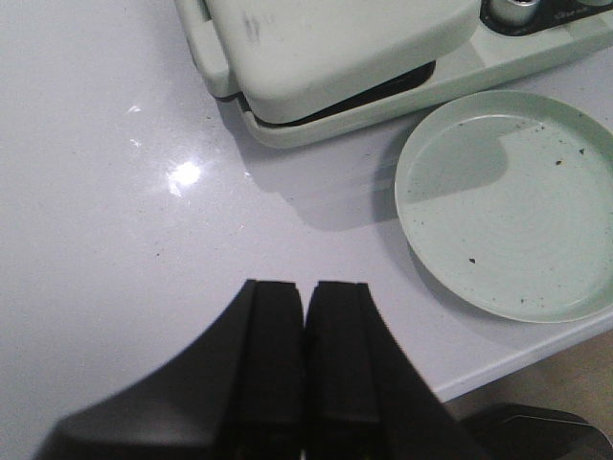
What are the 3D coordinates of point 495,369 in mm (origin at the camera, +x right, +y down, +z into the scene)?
(128, 109, 321)

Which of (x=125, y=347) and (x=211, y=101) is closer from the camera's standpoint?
(x=125, y=347)

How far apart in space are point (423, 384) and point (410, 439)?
0.044ft

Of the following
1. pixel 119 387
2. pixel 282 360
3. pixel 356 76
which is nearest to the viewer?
pixel 282 360

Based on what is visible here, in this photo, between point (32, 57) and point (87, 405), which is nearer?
point (87, 405)

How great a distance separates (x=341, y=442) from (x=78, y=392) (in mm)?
307

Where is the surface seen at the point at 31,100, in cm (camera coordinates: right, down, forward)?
(-24.1, -9.5, 41.3)

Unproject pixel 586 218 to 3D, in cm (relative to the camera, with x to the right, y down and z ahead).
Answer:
(20.9, 0.8, 35.4)

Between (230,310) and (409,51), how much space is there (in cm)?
24.5

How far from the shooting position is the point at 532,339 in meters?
0.326

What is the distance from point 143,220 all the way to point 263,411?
31.8 centimetres

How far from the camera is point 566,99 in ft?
1.313

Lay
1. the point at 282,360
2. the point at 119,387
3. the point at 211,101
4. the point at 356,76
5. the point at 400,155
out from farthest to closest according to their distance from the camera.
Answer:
the point at 211,101
the point at 400,155
the point at 119,387
the point at 356,76
the point at 282,360

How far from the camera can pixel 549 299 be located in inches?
13.05

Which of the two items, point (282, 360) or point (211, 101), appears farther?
point (211, 101)

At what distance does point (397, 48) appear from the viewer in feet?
0.957

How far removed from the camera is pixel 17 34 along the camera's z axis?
1.451 feet

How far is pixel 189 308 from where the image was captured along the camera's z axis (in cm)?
33.9

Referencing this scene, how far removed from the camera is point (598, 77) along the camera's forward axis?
1.340 feet

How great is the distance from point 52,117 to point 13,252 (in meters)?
0.121

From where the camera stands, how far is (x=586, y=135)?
0.376 metres

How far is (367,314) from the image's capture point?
0.325ft

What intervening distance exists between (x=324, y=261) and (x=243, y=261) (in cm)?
6.0
